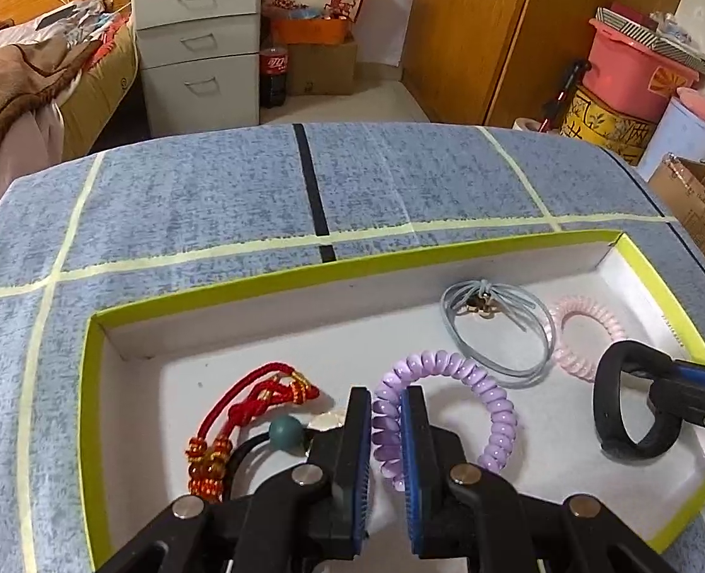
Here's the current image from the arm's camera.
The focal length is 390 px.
What's the camera depth reading for point column 465, row 161?
Its depth is about 10.3 inches.

Determine whether point column 598, row 241 is located at a distance greater than 6 inches from the camera. Reply YES or NO.
YES

What is the depth value of point column 687, row 173?
Roughly 18.6 inches from the viewpoint.

Is point column 165, row 223 or is point column 596, row 101 the farther one from the camera?
I think point column 596, row 101.

How far is it from point column 596, row 101 over to point column 465, row 161?
It's about 33.6 inches.

Point column 437, row 48 is how far from the camera?
Point column 437, row 48 sits about 45.3 inches away.

Determine whether point column 226, row 480 is located at a distance greater than 6 inches from the camera. Reply YES or NO.
NO

